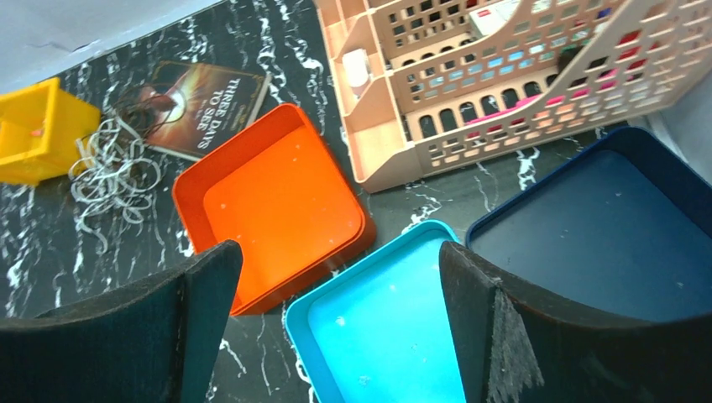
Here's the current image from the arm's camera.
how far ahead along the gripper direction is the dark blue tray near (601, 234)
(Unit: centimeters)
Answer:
~11.4 cm
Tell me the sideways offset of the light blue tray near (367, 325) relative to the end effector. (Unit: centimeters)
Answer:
2.0 cm to the right
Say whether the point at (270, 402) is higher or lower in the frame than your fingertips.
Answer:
Lower
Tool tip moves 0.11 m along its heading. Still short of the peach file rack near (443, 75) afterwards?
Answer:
Yes
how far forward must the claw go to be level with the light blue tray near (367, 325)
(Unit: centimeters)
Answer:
~6.7 cm
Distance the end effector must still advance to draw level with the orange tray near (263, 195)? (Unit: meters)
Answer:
~0.224 m
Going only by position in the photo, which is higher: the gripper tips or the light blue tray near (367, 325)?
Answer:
The gripper tips
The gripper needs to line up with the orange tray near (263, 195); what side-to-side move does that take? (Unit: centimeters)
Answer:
10.7 cm to the left
